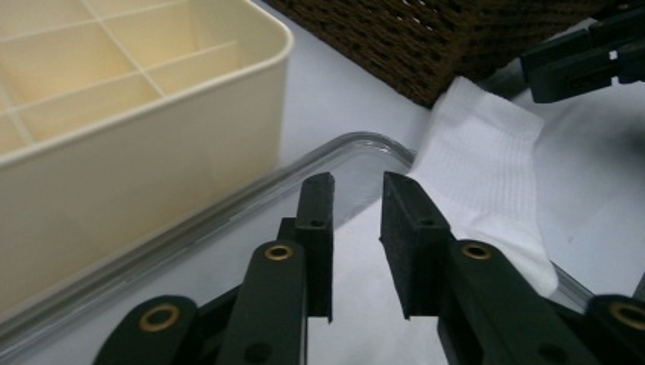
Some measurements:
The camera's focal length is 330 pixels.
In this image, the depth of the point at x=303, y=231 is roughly 7.6cm.
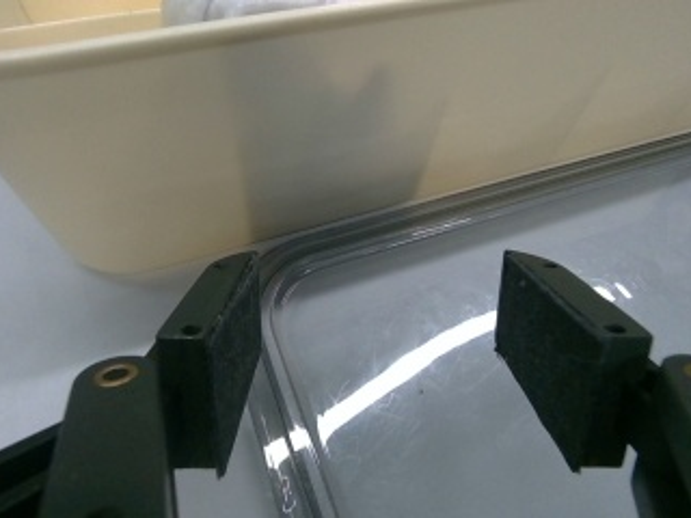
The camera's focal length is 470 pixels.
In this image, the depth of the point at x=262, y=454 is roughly 11.6cm.
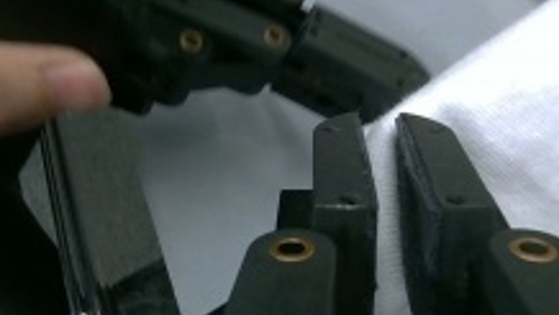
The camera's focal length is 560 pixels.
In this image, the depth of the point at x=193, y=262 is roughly 17.9cm.
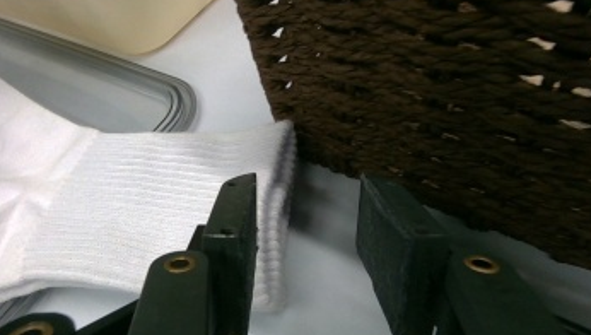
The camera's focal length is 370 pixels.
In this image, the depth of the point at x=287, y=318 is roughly 12.7cm.
